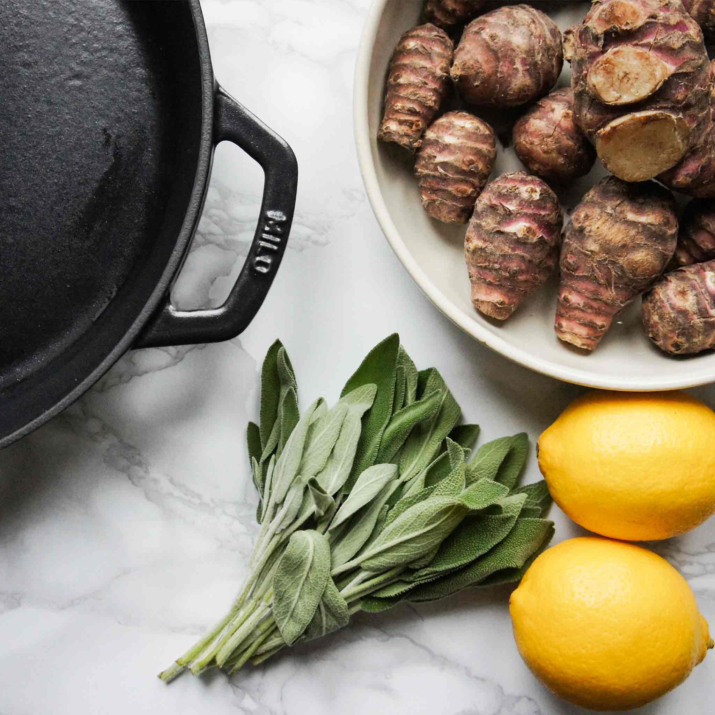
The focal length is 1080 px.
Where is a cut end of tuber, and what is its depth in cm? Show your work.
Position in the image: (642, 144)
Edges: (598, 155), (689, 132)
Apparent size = √((689 - 598)² + (155 - 132)²) = 94 px
Real size ≈ 3.3 cm
Distance = focal length × real size / apparent size = 1080 × 3.3 / 94 = 37.9 cm
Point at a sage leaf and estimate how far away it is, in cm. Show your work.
Position in the image: (381, 405)
Edges: (348, 489), (387, 337)
Apparent size = √((387 - 348)² + (489 - 337)²) = 157 px
Real size ≈ 6.2 cm
Distance = focal length × real size / apparent size = 1080 × 6.2 / 157 = 42.6 cm
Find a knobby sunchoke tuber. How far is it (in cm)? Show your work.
Position in the image: (611, 255)
Edges: (567, 341), (650, 182)
Apparent size = √((650 - 567)² + (341 - 182)²) = 179 px
Real size ≈ 6.6 cm
Distance = focal length × real size / apparent size = 1080 × 6.6 / 179 = 39.8 cm
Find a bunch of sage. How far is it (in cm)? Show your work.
Position in the image: (371, 506)
Edges: (159, 675), (525, 435)
Apparent size = √((525 - 159)² + (675 - 435)²) = 438 px
Real size ≈ 17.0 cm
Distance = focal length × real size / apparent size = 1080 × 17.0 / 438 = 41.9 cm
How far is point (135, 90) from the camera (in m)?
0.440
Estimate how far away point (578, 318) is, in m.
0.412
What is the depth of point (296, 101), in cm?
44.8
